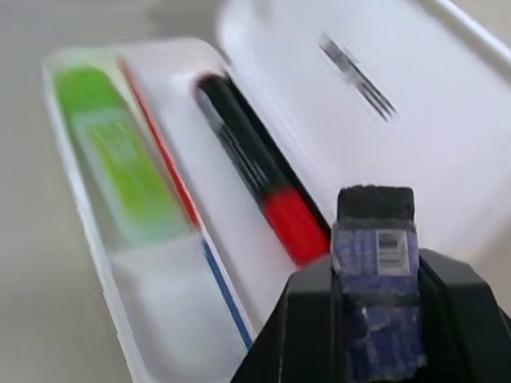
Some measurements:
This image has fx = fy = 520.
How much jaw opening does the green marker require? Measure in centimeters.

2.5 centimeters

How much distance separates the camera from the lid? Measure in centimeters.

21.9 centimeters

